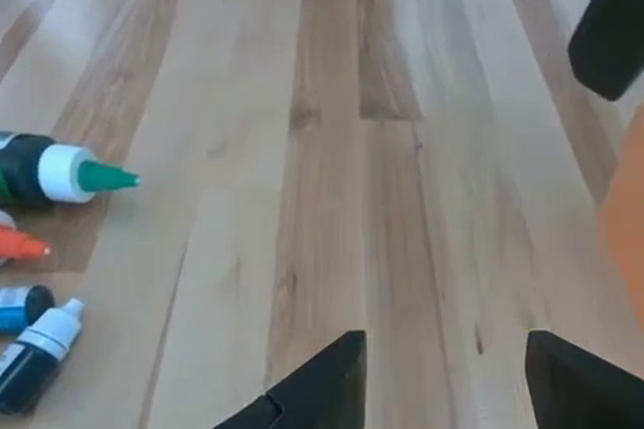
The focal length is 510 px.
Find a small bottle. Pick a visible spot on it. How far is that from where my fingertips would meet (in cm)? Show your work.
Where the fingertips would meet: at (448, 350), depth ~ 10.9 cm
Small bottle: at (11, 386), depth ~ 18.4 cm
Forward = object depth - fingertip depth = 18.4 - 10.9 = 7.5 cm
Right of the fingertips ~ -15.3 cm
Down from the fingertips ~ 2.6 cm
Total distance = sqrt(forward**2 + right**2 + down**2) = sqrt(7.5**2 + (-15.3)**2 + 2.6**2) = 17.2 cm
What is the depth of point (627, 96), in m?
0.35
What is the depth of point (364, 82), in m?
0.34
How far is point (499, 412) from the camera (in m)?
0.21
